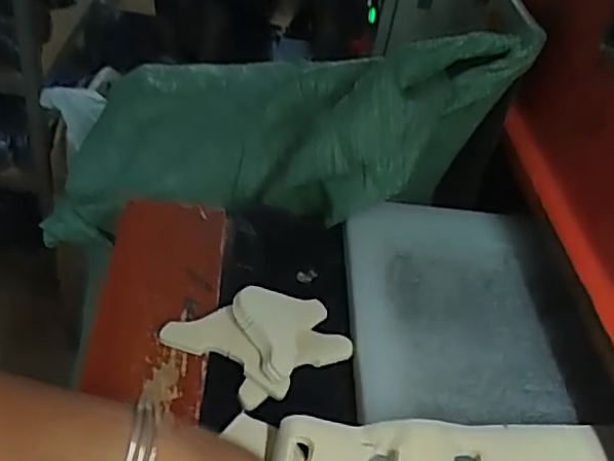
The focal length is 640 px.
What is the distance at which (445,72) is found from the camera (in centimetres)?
68.7

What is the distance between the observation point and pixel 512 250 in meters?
0.70

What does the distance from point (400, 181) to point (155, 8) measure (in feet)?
6.16

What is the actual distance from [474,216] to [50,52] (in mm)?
1083

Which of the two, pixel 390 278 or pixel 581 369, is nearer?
pixel 581 369

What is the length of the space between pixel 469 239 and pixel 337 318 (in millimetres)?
182

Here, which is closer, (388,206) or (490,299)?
(490,299)

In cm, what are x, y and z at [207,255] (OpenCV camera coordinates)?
(-10.5, 2.6, 67.1)

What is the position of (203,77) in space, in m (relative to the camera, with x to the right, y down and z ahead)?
(-0.148, -0.217, 0.911)

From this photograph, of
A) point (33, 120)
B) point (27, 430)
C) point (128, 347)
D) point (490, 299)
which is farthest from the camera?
point (33, 120)

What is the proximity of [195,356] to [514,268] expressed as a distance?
0.35 m

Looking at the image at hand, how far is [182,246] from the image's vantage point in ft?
2.22

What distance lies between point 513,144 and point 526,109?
0.04m

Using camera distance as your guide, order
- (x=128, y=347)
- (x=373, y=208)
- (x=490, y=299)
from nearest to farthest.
(x=128, y=347) → (x=490, y=299) → (x=373, y=208)

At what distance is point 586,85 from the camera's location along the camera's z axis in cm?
71.7

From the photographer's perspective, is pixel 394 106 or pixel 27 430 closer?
pixel 27 430

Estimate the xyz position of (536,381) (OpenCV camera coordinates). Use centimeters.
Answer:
(21.1, 13.9, 59.0)

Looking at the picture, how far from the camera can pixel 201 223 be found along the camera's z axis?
704mm

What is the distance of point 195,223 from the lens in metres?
0.70

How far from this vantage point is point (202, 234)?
0.69 m

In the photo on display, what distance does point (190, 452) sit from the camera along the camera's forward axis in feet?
1.26

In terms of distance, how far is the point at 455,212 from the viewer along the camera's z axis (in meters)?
0.76

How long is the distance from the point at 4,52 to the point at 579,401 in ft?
4.08
